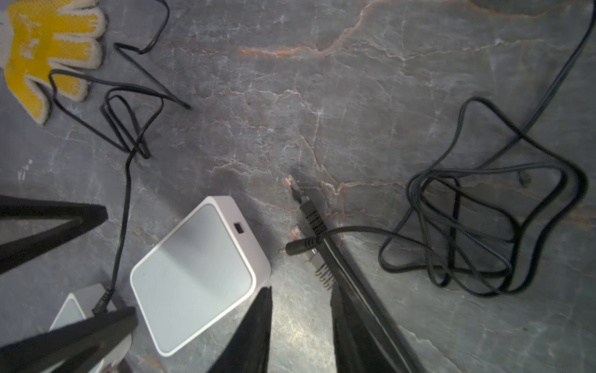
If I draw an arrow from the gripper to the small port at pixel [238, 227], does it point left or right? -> Left
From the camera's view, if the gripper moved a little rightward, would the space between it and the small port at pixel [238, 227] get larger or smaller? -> Larger
